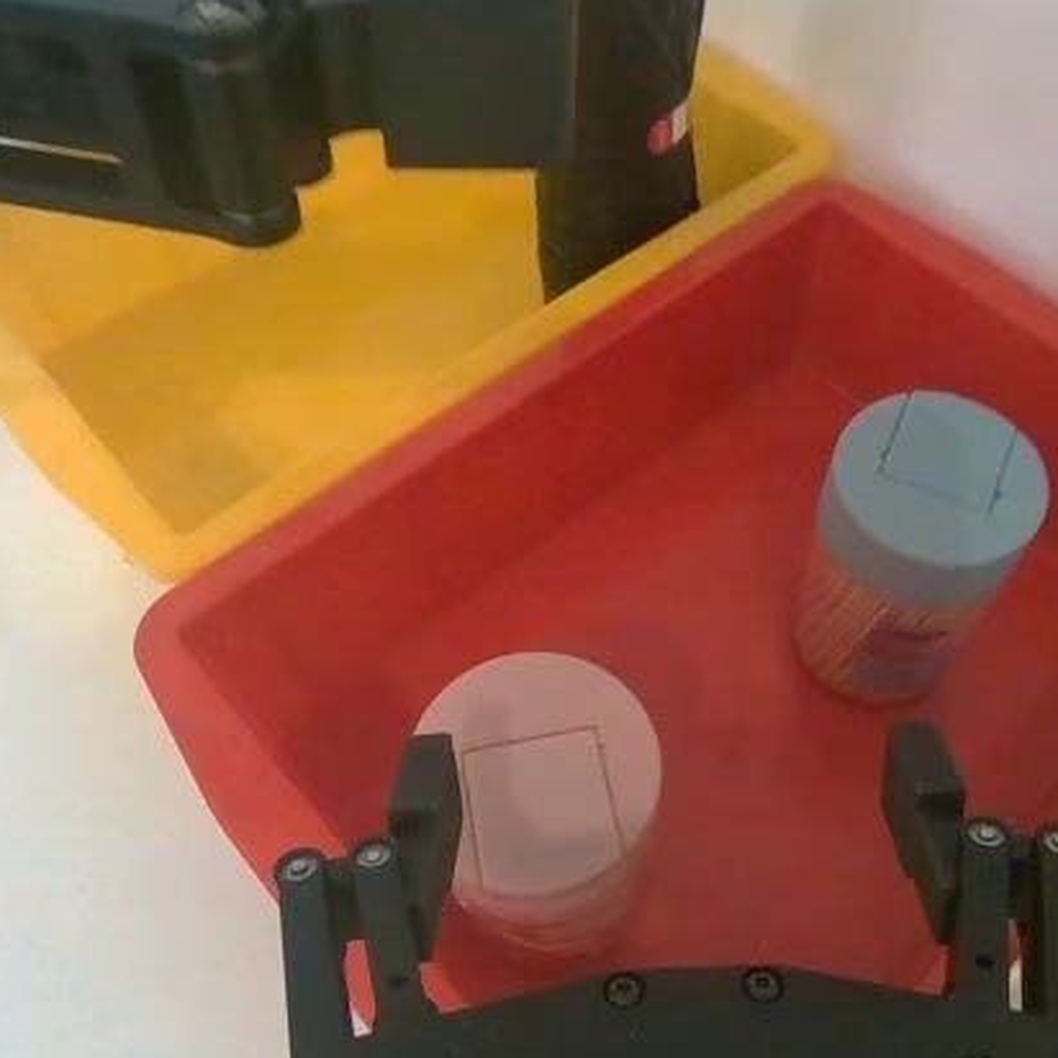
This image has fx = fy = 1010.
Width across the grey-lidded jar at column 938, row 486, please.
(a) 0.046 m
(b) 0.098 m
(a)
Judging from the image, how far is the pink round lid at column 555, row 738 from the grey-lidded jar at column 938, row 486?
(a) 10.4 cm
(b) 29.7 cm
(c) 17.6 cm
(a)
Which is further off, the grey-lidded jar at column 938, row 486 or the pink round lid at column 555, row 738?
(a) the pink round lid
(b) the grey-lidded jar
(b)
